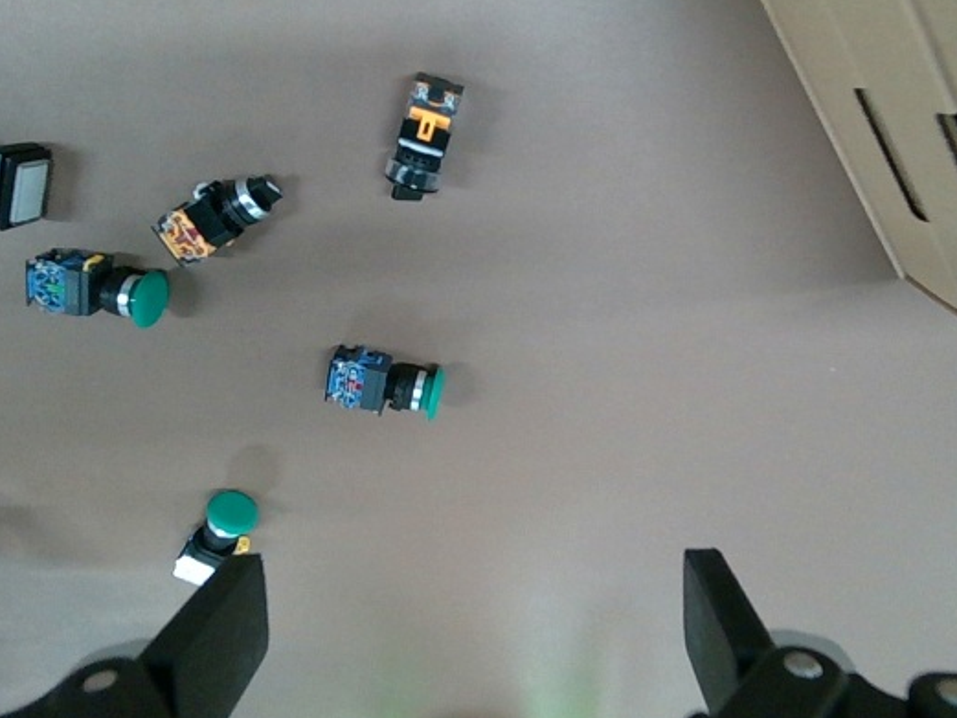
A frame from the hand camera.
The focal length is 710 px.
Question: Next target the cardboard box at [935, 2]: what gripper-frame move gets the fingertips there?
Answer: 164 millimeters to the right, 159 millimeters up and 113 millimeters forward.

